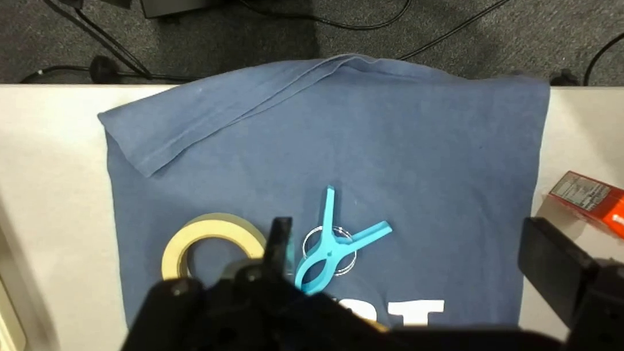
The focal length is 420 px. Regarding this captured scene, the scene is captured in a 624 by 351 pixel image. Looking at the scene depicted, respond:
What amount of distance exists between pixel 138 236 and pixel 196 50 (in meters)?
0.813

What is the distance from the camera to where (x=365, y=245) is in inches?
18.21

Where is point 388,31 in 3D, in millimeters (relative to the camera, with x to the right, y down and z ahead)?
(202, -377, 1103)

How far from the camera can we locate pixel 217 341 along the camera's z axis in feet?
0.374

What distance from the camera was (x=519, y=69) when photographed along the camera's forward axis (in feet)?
3.588

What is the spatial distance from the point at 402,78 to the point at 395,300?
0.247m

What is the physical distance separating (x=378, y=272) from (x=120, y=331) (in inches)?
12.29

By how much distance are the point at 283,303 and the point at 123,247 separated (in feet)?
1.417

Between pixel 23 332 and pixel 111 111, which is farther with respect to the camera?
pixel 23 332

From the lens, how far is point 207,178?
17.74 inches

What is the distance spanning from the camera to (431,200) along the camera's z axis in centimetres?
44.7

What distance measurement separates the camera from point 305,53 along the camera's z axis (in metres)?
1.137

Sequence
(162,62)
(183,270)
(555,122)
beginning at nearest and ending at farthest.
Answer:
(555,122)
(183,270)
(162,62)

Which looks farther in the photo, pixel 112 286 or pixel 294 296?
pixel 112 286

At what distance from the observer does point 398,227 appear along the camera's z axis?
0.456 meters

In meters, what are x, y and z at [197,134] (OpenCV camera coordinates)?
(-0.116, -0.042, 0.434)

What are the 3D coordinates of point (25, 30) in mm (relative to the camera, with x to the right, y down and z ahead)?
(-774, -392, 1165)

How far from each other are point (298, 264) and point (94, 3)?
3.421 ft

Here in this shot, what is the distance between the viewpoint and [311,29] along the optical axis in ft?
3.675

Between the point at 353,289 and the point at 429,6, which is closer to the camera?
the point at 353,289

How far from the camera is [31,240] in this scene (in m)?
0.479

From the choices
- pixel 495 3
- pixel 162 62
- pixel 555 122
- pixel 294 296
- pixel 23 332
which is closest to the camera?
pixel 294 296

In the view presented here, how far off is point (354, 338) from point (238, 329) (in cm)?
4.3
